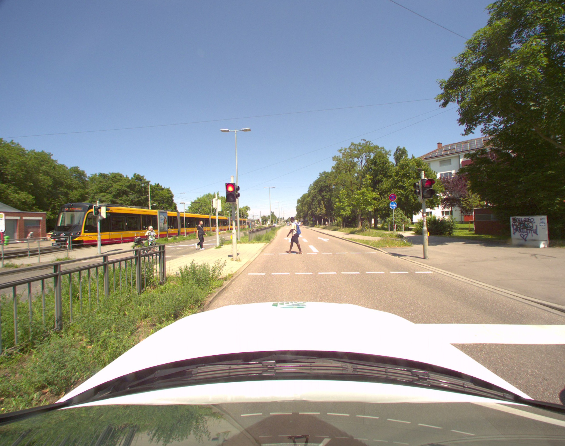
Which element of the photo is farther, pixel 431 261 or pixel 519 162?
pixel 519 162

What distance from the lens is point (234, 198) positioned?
322 inches

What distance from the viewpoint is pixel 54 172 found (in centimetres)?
5791

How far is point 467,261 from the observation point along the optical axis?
719cm

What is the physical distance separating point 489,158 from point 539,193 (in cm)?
386

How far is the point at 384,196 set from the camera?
32482 mm

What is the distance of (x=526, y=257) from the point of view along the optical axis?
23.7 feet

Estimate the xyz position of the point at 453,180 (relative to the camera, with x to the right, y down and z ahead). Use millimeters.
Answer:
(24480, -6004, 30946)

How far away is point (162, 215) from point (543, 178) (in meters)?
25.8

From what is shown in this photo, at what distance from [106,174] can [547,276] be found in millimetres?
73091

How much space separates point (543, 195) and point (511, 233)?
2.12 metres

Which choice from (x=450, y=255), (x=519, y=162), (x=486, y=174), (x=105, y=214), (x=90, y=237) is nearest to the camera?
(x=450, y=255)

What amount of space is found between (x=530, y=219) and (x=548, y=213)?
7.78 feet

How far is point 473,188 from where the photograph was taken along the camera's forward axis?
46.6 ft

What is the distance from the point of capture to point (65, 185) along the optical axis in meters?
61.5

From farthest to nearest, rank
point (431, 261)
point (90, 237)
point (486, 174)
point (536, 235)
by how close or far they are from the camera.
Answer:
point (90, 237)
point (486, 174)
point (536, 235)
point (431, 261)

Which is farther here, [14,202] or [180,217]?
[14,202]

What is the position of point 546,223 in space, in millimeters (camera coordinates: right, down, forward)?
(12581, 108, 10246)

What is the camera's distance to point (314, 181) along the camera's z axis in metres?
65.0

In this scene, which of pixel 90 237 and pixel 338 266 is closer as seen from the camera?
pixel 338 266

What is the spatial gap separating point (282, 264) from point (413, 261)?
4.89m

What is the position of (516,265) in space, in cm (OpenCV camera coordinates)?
(677, 127, 623)

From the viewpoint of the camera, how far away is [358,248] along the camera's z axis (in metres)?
11.8
